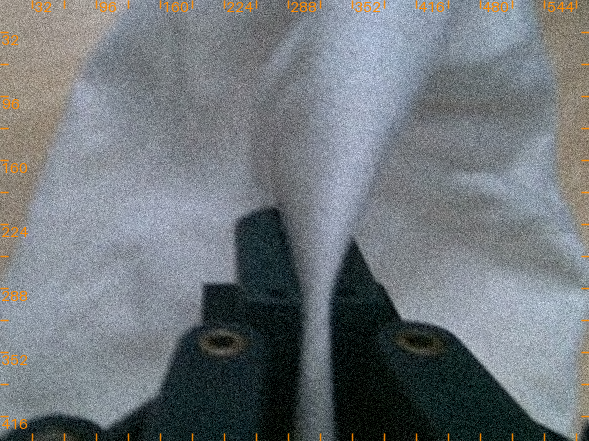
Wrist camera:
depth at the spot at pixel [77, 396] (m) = 0.18
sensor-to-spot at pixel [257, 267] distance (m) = 0.09
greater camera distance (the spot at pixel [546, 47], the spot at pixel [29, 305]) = spot at pixel [546, 47]
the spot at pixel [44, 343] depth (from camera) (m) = 0.19
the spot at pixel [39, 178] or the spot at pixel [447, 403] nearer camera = spot at pixel [447, 403]
